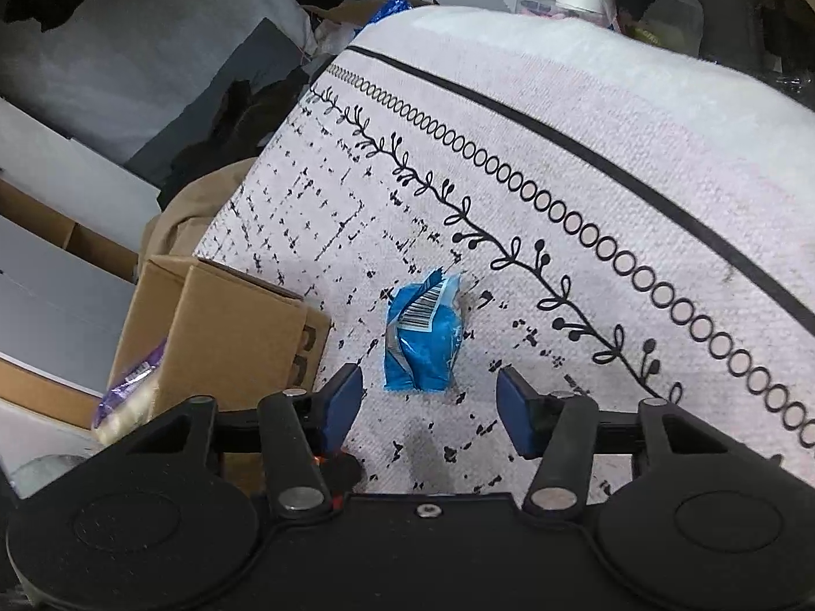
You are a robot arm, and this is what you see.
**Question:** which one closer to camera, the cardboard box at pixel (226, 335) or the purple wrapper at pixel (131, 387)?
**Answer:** The cardboard box

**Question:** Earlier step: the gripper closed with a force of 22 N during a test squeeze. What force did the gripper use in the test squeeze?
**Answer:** 22 N

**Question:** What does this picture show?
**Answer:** A two-fingered gripper is held over a small packet lying on a patterned cloth, with an open cardboard box to the left.

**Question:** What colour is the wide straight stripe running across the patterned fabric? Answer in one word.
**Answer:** Black

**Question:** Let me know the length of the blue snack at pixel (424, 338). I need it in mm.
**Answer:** Around 53 mm

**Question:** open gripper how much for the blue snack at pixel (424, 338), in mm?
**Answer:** Around 35 mm

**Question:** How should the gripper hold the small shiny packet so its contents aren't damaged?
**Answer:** Gently, without squeezing hard

